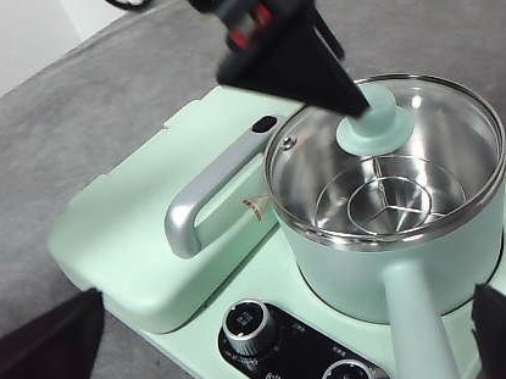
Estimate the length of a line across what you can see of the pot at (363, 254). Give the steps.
Physical size ≈ 13.7 cm
Edges: (289, 242), (499, 254)
Apparent size = √((499 − 289)² + (254 − 242)²) = 210 px
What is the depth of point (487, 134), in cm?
34.7
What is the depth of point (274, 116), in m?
0.45
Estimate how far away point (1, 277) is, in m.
0.57
